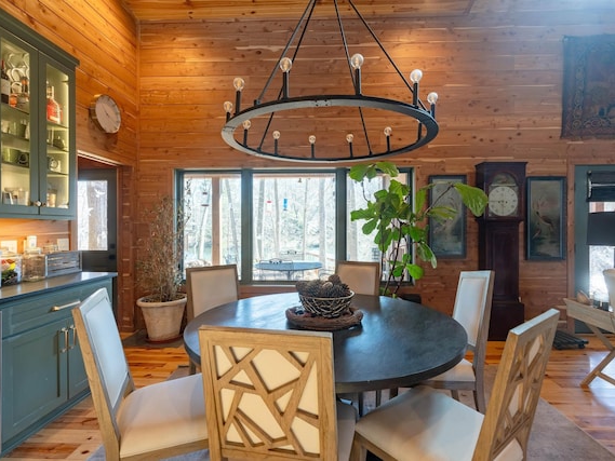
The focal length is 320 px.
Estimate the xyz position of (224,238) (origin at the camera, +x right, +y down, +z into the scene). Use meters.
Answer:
(-1.11, 0.10, 4.29)

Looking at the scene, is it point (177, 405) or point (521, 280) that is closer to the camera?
point (177, 405)

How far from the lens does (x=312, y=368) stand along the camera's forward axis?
3.15 feet

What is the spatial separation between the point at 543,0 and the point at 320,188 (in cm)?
358

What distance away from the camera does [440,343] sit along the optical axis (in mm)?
1397

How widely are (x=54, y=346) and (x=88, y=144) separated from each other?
2.05 meters

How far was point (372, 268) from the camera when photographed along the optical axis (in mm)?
2769

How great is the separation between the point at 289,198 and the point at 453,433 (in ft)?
11.1

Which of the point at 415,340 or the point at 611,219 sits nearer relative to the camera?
the point at 415,340

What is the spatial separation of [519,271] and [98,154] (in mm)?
5030

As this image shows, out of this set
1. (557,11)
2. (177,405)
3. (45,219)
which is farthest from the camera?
(557,11)

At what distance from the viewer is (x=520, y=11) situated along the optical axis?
3.88m

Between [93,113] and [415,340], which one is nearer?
[415,340]

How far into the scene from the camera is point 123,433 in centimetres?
130

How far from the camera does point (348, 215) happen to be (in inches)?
166

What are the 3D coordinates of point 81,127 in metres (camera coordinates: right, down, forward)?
(-2.22, -1.01, 3.18)

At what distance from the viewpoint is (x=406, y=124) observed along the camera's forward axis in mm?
3962

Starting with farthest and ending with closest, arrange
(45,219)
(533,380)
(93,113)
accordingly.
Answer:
(93,113)
(45,219)
(533,380)

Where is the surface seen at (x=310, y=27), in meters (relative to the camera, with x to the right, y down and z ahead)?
(0.05, -2.59, 4.04)

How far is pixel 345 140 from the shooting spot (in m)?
3.99

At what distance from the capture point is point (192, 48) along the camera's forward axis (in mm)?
4083

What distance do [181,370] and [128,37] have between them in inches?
153

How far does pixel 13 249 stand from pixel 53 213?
381 mm
